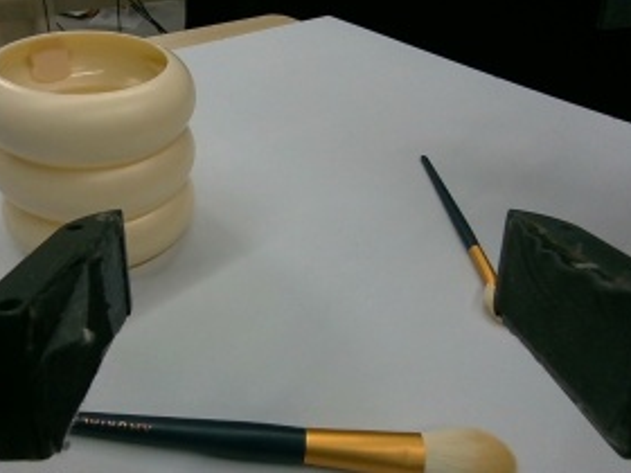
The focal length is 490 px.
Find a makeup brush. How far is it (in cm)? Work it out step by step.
Position in the image: (458, 449)
Edge pixels: (81, 436), (512, 454)
Size in pixels = √((512 − 81)² + (454 − 436)²) = 431 px
Real size ≈ 16.6 cm
Distance = focal length × real size / size in pixels = 490 × 16.6 / 431 = 18.9 cm
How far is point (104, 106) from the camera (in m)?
0.203
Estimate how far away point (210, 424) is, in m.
0.189
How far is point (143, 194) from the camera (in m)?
0.234
